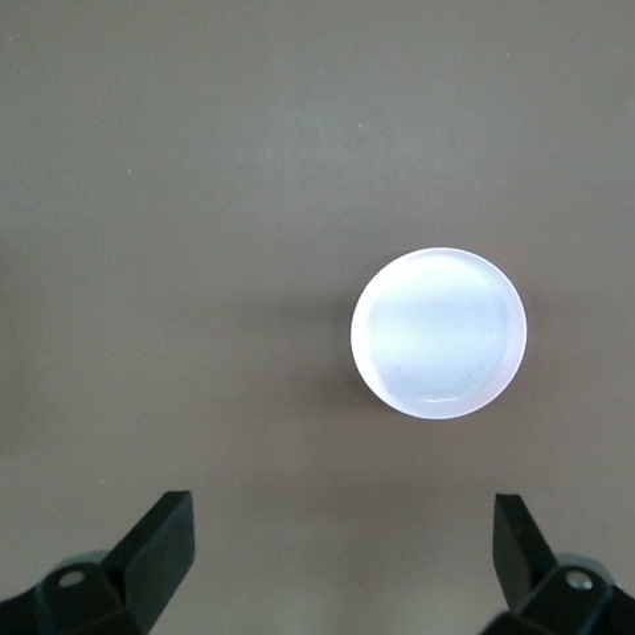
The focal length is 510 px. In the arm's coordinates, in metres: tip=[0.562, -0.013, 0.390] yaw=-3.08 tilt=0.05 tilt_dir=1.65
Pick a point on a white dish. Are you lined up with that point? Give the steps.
White dish: at (439, 332)
Going straight down, the gripper lands at: (368, 315)
Offset right in the image ≈ 0.077 m
Offset up in the image ≈ -0.021 m
Image right, in the arm's axes = (cos(yaw), sin(yaw)) = (cos(-3.08), sin(-3.08)) = (-0.998, -0.062)
Image up, in the arm's axes = (-sin(yaw), cos(yaw)) = (0.062, -0.998)
Move = offset right * image right + offset up * image up = 0.077 * (-0.998, -0.062) + (-0.021) * (0.062, -0.998) = (-0.078, 0.016) m
Goal = tip + move = (0.562, -0.013) + (-0.078, 0.016) = (0.484, 0.003) m
Distance to move = sqrt((-0.078)^2 + 0.016^2) = 0.080 m
Lined up (within 0.02 m)? 0.080 >= 0.02, so no
